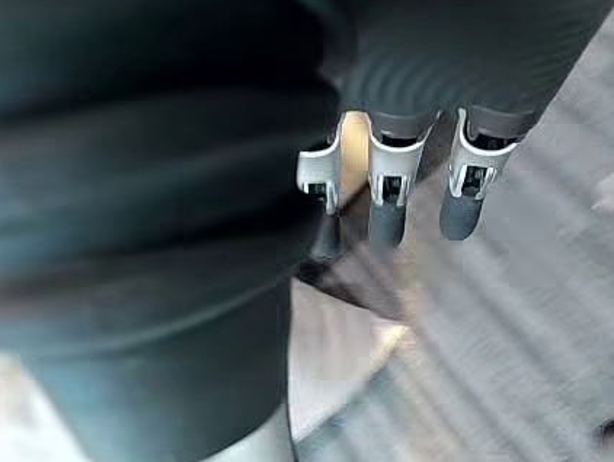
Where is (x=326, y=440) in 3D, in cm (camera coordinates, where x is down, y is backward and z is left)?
(32.5, -65.3, -3.0)

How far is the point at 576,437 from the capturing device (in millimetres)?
469

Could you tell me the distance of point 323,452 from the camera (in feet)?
2.139

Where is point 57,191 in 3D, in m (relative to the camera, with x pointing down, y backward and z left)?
(-0.003, -0.044, 0.023)

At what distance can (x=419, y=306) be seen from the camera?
61.6cm

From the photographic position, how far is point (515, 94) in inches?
3.48

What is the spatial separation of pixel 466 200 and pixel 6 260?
5.62 inches

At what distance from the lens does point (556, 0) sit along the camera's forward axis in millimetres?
62

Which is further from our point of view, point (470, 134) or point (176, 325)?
point (470, 134)

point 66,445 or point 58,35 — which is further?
point 66,445

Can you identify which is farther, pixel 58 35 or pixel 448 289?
pixel 448 289

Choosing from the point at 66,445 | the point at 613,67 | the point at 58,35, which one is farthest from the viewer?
the point at 613,67

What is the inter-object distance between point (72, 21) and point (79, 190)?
1.4 cm

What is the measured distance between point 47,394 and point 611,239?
60.1 cm

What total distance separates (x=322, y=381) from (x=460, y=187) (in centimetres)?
44.1

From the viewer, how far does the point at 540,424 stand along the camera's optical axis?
1.621 ft

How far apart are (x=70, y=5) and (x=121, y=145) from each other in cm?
1.1

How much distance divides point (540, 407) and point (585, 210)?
253 mm

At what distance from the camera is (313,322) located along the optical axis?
20.83 inches

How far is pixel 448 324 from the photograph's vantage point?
58.6 cm

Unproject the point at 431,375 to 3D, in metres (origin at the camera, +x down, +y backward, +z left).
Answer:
(0.201, -0.585, -0.174)

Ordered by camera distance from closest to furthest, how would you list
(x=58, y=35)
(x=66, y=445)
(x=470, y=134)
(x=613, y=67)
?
(x=58, y=35), (x=470, y=134), (x=66, y=445), (x=613, y=67)

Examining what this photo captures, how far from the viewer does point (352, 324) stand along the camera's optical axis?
22.65 inches
